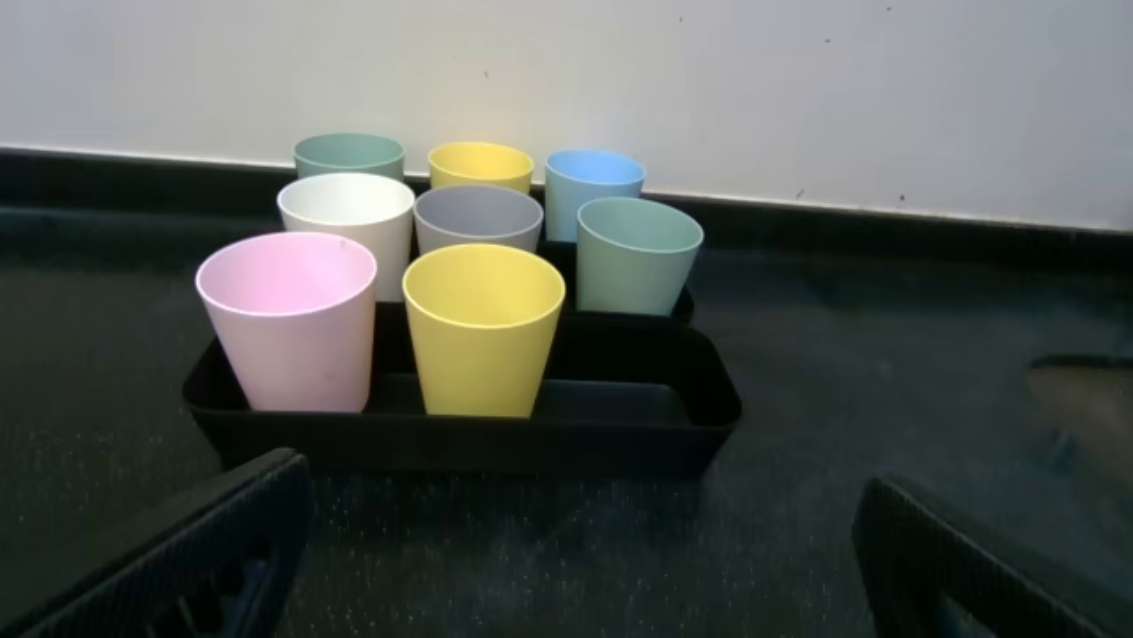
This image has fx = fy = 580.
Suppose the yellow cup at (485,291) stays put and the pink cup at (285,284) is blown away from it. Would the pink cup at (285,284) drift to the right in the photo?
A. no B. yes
A
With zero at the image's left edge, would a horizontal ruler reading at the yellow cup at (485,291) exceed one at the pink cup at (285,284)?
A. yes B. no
A
